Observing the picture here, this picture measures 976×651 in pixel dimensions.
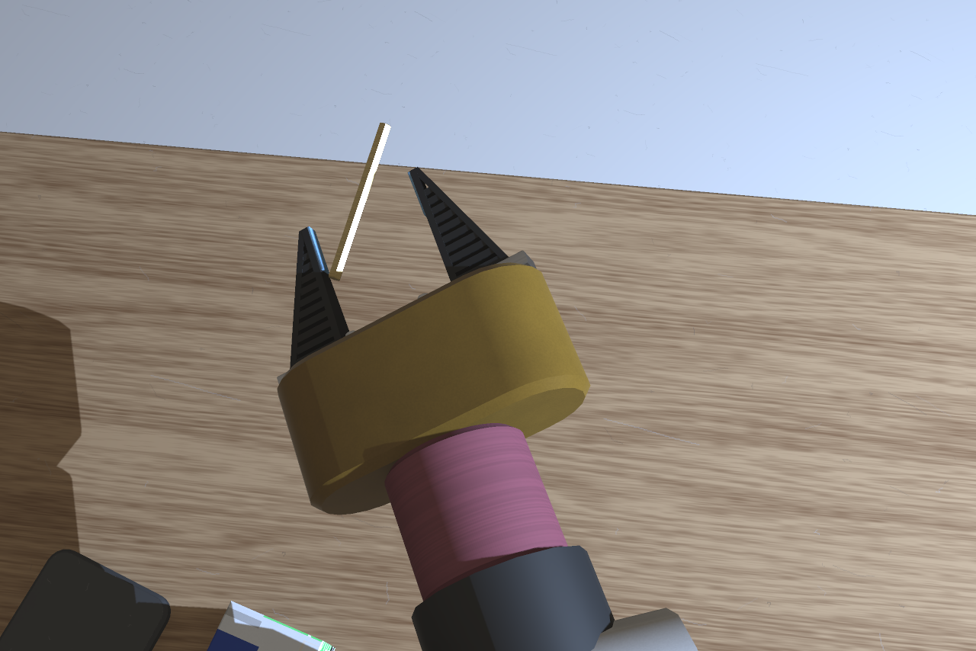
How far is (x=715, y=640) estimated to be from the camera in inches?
21.64

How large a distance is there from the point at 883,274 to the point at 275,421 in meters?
0.353

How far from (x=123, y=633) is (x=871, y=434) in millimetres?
405

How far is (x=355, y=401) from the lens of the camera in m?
0.426

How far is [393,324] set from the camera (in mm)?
430

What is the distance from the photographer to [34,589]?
0.554 metres

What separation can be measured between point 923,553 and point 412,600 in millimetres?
266

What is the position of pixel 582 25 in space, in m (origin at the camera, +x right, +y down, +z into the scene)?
(0.133, -0.420, 1.519)

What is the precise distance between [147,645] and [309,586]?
0.084m

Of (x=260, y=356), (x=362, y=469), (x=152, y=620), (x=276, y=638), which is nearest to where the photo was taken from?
(x=362, y=469)

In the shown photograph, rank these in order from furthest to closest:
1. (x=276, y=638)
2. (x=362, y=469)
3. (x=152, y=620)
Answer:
(x=152, y=620), (x=276, y=638), (x=362, y=469)

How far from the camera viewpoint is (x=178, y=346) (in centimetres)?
61.0

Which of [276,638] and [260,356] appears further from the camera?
[260,356]

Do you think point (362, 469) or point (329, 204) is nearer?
point (362, 469)

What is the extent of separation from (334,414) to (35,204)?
1.044 ft

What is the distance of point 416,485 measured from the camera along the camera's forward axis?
15.93 inches

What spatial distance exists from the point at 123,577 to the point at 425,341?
244 millimetres

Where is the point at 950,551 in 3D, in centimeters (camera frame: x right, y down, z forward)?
(24.0, 11.7, 56.5)

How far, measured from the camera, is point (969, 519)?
1.872 feet

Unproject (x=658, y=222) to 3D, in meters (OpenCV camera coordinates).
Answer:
(0.100, -0.060, 0.635)

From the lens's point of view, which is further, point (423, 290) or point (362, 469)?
point (423, 290)

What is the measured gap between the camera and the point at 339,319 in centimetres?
46.9

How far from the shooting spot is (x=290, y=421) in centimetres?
44.2
